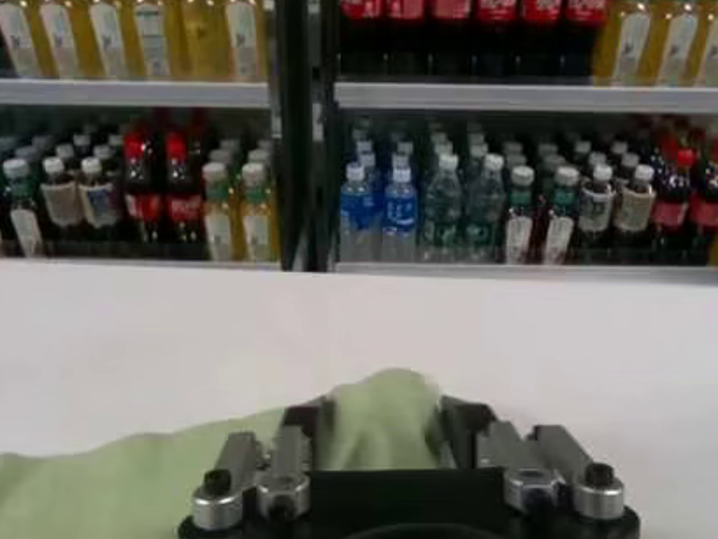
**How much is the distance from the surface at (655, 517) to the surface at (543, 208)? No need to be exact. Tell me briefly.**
About 37 inches apart.

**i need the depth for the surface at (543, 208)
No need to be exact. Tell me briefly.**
42 inches.

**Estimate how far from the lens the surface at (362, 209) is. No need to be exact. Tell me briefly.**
About 41 inches from the camera.

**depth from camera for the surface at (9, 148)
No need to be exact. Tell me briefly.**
45 inches, roughly.

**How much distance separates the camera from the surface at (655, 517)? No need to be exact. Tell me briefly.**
Roughly 7 inches.

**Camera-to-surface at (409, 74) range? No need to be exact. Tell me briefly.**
I'd estimate 38 inches.

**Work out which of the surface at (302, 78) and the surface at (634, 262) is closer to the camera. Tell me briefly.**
The surface at (302, 78) is nearer.

